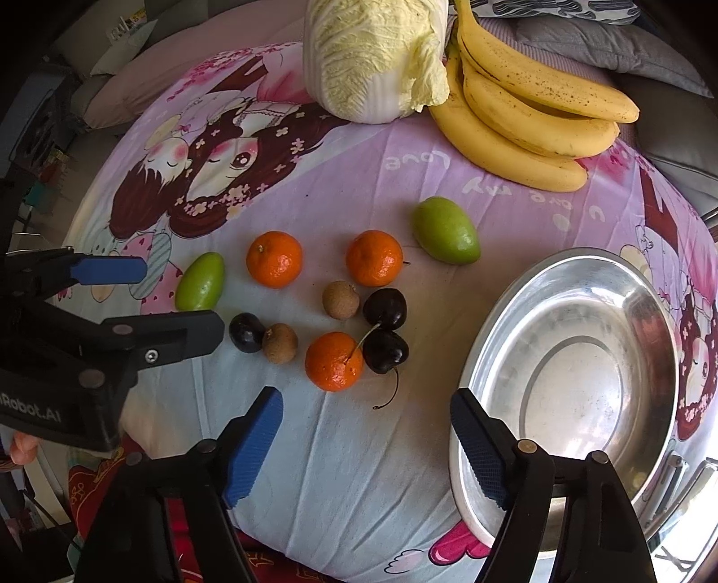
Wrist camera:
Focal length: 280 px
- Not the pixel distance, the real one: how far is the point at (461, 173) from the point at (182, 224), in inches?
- In the real scene, the point at (461, 173) and the point at (182, 224) are separated by 10.4 inches, point to point.
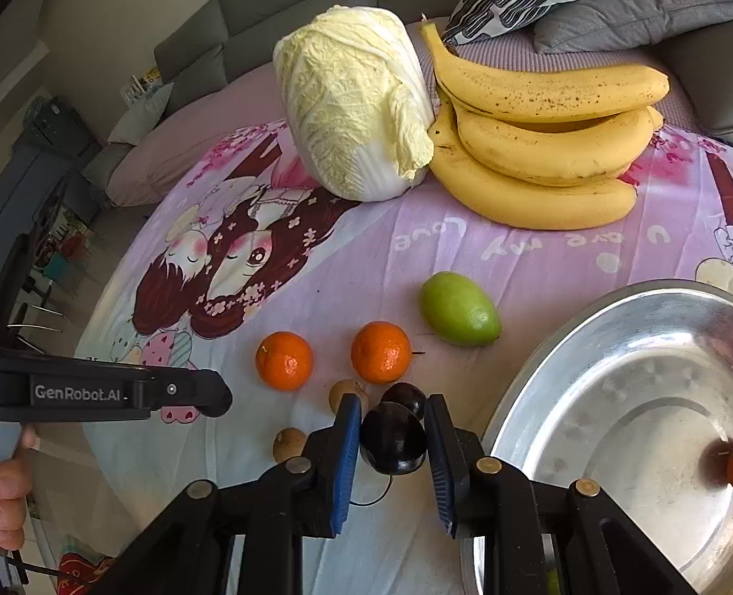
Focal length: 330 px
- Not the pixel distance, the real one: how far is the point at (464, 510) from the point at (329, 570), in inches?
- In the real scene, the point at (464, 510) and the point at (329, 570) are separated by 5.7 inches, point to point.
